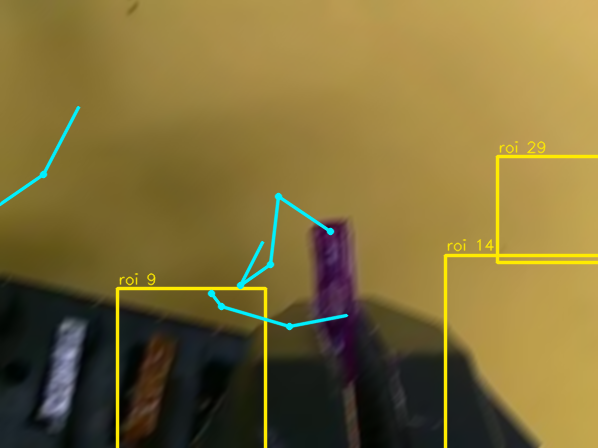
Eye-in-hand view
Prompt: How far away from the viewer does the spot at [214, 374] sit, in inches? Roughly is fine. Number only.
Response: 6

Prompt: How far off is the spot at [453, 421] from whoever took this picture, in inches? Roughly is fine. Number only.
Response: 3

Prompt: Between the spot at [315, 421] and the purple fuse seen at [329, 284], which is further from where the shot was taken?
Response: purple fuse seen at [329, 284]

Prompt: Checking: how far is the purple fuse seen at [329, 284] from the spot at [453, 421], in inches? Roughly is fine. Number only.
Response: 1

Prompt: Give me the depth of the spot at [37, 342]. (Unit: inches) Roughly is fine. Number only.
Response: 6

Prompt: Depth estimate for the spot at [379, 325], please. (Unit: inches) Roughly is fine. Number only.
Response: 3

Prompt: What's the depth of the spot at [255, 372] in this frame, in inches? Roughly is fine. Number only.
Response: 3

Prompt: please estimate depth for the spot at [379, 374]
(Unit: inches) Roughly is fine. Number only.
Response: 3

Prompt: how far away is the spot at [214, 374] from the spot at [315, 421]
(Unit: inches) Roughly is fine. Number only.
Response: 4

